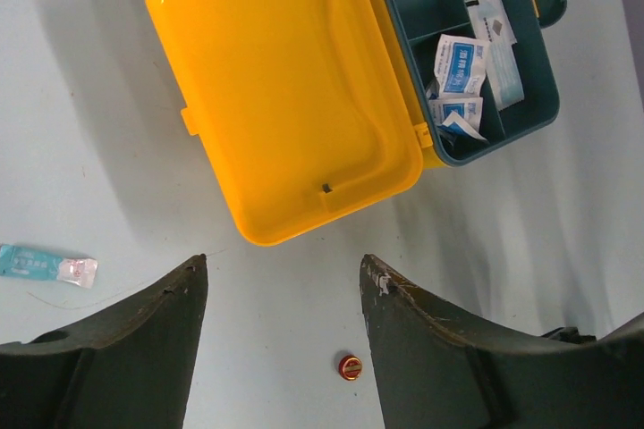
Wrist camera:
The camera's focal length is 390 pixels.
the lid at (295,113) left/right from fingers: 0.4 inches to the right
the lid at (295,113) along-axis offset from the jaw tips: 7.2 inches
